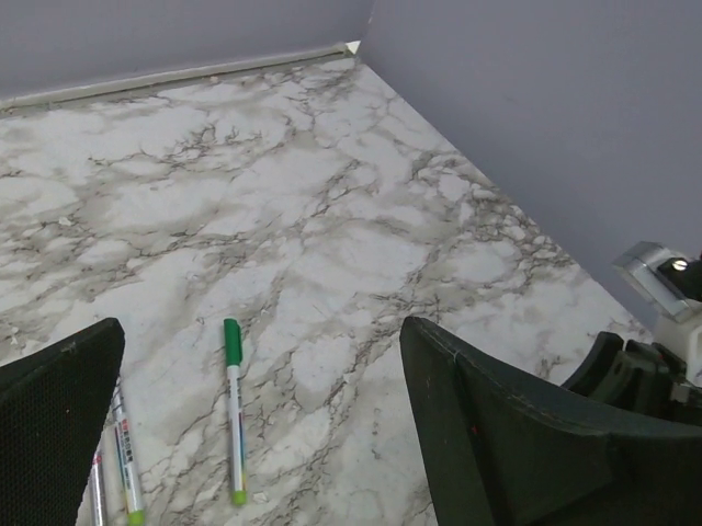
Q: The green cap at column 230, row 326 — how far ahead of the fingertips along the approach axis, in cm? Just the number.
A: 13.6
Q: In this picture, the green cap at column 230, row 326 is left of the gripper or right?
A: left
